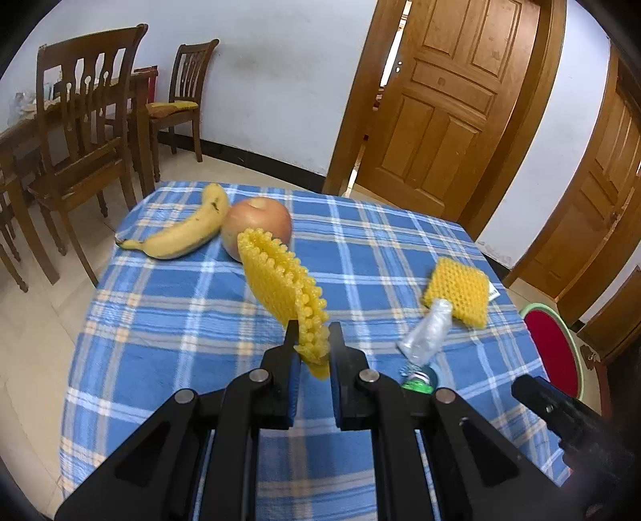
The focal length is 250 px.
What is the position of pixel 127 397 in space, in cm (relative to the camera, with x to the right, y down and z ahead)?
(-14.3, 9.9, 12.3)

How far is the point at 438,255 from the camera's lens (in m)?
0.345

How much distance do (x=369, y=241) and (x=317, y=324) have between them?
0.235 m

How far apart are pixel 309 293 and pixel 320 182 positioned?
143.7cm

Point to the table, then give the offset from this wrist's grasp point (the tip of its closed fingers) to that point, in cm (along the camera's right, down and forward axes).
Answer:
[168,329], offset (-12.4, 1.9, 4.4)

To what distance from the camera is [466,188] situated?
4.213 feet

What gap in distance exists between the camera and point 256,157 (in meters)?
1.498

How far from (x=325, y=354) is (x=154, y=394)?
0.140 m

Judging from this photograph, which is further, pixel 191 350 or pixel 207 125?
pixel 207 125

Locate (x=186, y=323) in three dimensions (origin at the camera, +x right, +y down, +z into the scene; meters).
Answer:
(-0.111, 0.049, 0.183)

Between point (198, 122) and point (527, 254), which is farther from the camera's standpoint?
point (198, 122)

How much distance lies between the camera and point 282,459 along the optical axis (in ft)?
0.424

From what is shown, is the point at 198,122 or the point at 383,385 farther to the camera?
the point at 198,122

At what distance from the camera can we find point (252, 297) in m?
0.218

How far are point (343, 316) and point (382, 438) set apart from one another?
0.180 metres

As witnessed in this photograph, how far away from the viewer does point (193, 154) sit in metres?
1.610

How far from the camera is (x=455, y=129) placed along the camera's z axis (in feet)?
3.742

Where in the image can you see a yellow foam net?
(281, 285)

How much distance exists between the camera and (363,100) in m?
1.048

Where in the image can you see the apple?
(255, 223)
